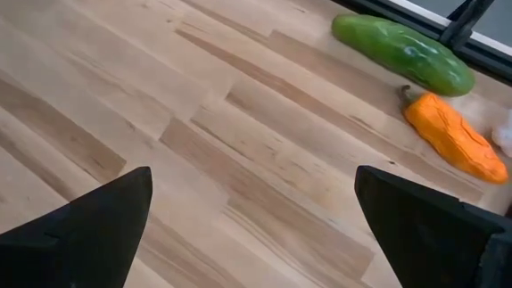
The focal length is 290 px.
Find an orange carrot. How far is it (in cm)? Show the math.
Location: (454, 137)
Endpoints: (436, 152), (466, 121)
Apparent size = sqrt((466 - 436)^2 + (152 - 121)^2) = 43 px
Actual size: about 4.3 cm
Depth = focal length * actual size / apparent size = 290 * 4.3 / 43 = 29.0 cm
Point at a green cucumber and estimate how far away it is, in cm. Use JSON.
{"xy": [404, 53], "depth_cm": 31.4}
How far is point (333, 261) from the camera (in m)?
0.323
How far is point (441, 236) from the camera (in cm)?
6.9
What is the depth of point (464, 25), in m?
0.310
